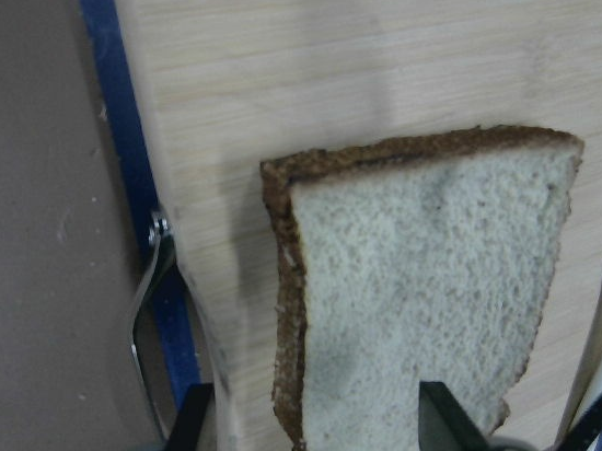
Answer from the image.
In the tool frame, what's the up/down move from the current aim to the bread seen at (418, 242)?
1. down 5 cm
2. up 5 cm

2

Lateral offset, tool tip to the bread?
1. left 3 cm
2. right 3 cm

2

